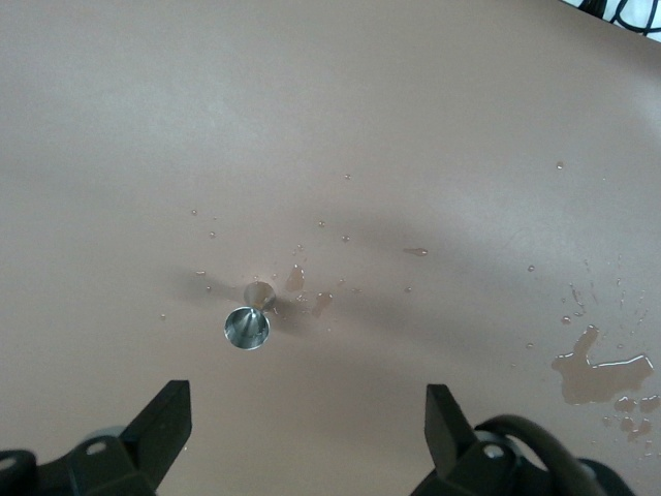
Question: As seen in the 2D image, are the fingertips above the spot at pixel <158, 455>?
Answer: Yes.

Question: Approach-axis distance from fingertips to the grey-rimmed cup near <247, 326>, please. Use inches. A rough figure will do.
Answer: ~10 in.

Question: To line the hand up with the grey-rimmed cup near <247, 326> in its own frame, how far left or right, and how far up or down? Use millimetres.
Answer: 83 mm left and 40 mm down.

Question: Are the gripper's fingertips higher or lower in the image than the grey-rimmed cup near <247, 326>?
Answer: Lower.

